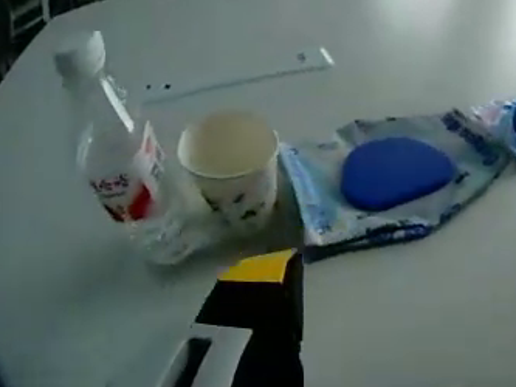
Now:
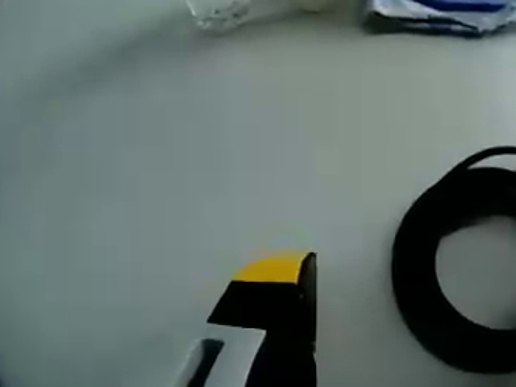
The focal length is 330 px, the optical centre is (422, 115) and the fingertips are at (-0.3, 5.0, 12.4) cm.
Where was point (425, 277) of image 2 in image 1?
out of view
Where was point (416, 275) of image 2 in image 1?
out of view
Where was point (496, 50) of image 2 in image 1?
[443, 245]
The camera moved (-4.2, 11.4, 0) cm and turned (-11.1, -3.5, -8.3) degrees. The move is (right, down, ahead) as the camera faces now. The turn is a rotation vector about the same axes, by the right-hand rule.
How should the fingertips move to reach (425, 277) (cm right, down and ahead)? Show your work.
Same point in image 1: out of view, so can't triangulate
Estimated depth ≈ 13.4 cm
Right of the camera ≈ 0.1 cm
Down from the camera ≈ 7.2 cm
Offset = (right, down, depth) − fingertips = (0.1, 7.2, 13.4) − (-0.3, 5.0, 12.4) = (0.4, 2.2, 1.0) cm
Between the fingers? no
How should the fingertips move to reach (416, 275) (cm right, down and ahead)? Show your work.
Same point in image 1: out of view, so can't triangulate
Estimated depth ≈ 13.3 cm
Right of the camera ≈ -0.2 cm
Down from the camera ≈ 7.0 cm
Offset = (right, down, depth) − fingertips = (-0.2, 7.0, 13.3) − (-0.3, 5.0, 12.4) = (0.1, 2.0, 0.9) cm
Between the fingers? no
